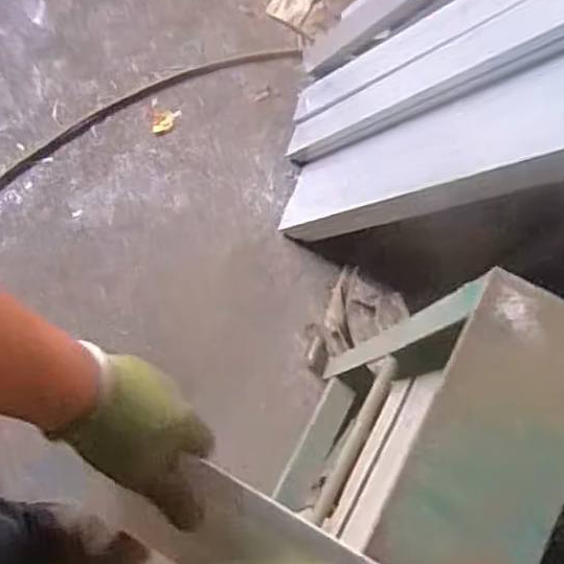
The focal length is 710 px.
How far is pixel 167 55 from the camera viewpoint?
1.44 meters

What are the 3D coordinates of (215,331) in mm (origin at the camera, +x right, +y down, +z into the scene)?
(-132, 93, 1366)

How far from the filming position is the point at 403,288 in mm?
1344

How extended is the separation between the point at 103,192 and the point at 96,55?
0.926 feet

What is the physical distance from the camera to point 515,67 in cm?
96.8

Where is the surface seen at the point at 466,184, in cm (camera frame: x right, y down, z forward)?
(24.3, -13.3, 100.1)

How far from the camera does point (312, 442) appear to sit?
4.160 feet

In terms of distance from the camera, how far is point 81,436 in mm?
505

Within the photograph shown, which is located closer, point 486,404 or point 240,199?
point 486,404

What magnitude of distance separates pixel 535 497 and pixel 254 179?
92.1 cm

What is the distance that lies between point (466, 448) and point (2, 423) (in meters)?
0.94

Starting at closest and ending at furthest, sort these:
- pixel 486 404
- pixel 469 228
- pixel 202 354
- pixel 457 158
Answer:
pixel 486 404, pixel 457 158, pixel 469 228, pixel 202 354

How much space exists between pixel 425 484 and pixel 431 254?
0.70 metres

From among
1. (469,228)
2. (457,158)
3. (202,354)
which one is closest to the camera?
(457,158)

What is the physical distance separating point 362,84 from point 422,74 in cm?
16.6

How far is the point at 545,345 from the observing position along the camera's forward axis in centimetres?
66.4

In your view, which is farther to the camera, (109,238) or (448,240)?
(109,238)

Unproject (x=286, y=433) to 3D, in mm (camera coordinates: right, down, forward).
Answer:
(2, 273, 1318)

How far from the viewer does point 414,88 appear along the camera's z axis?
1138mm

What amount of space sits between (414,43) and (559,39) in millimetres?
291

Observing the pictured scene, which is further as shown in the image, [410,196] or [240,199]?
[240,199]

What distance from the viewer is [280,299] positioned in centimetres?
137.7

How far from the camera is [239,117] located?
1440 millimetres
